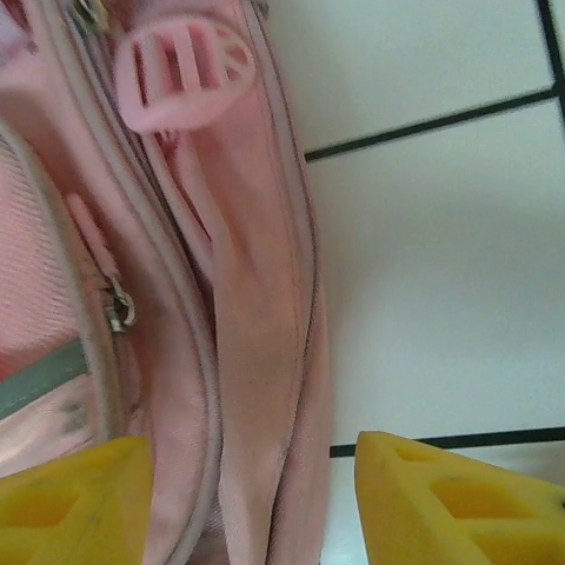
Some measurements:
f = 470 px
**Question:** Right or left — which way should the gripper go to back away from the pink buckle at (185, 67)?
**Answer:** right

**Question:** in the photo, does the bag at (93, 264) have to go down or up to get to the pink buckle?
**Answer:** up

**Question:** If the robot's other arm moved the bag at (93, 264) into line with this gripper, toward which side of the image would it move it?
**Answer:** right

**Question:** Along the gripper's pointing axis, does a displacement of 1.4 inches leave the fingertips short of the plane level with the pink buckle?
**Answer:** yes

**Question:** Hey, if I nudge the gripper 1.1 inches forward, are the fingertips going to end up short of the bag at (93, 264)?
**Answer:** yes

